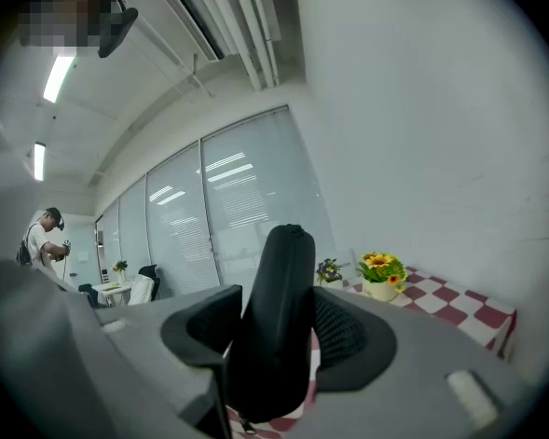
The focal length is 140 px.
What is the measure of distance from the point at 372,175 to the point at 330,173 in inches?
12.76

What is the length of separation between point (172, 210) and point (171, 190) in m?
0.25

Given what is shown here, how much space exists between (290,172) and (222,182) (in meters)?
0.66

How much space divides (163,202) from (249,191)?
3.809 ft

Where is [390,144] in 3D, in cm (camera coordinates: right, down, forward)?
(57.6, -37.9, 53.5)

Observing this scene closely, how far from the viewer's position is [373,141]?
66.2 cm

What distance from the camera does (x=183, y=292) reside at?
1.34m

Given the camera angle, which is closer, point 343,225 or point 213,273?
point 343,225

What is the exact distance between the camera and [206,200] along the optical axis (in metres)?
1.33

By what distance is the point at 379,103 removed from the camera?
1.562 feet

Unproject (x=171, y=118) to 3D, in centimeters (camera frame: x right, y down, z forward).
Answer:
(-154.1, -150.3, 157.7)

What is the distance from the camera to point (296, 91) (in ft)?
3.88

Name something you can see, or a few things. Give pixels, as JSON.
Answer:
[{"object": "person", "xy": [43, 240]}, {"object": "case", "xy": [281, 267]}]

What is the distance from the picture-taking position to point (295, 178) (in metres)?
1.15

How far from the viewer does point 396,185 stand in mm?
608

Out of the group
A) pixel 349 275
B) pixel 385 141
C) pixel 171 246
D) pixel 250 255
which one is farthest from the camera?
pixel 171 246

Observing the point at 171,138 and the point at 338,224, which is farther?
the point at 171,138

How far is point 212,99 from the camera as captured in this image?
1.43 metres
